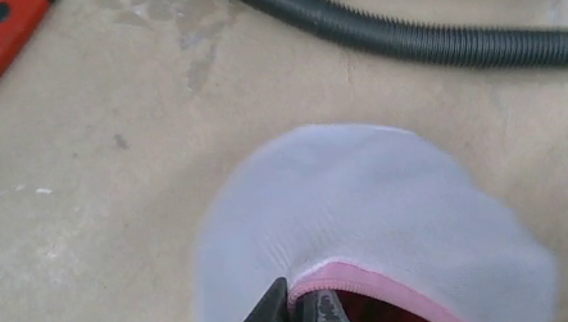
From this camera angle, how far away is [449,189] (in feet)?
1.08

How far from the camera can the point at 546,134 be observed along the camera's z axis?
34.1 centimetres

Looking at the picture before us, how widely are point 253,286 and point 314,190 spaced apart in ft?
0.22

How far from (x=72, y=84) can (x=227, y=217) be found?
125 mm

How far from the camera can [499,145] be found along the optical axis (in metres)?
0.34

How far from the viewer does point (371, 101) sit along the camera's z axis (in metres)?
0.34

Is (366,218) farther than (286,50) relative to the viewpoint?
No

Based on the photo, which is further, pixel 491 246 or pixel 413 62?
pixel 413 62

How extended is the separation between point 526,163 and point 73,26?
29.5 cm

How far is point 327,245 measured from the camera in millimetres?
319

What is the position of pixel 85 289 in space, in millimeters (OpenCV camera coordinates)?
(-115, 75, 327)

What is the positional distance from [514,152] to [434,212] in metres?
0.07

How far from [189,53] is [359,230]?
0.15 m

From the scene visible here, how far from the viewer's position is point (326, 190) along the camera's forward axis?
1.086ft

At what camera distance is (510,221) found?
32.7 cm

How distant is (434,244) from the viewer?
313mm

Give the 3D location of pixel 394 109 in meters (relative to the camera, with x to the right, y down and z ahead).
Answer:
(0.070, -0.032, 0.344)

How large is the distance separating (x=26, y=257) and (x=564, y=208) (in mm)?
328

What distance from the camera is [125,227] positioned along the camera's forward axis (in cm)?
33.3

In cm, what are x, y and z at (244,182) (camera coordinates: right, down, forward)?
(-2.3, 1.4, 33.7)
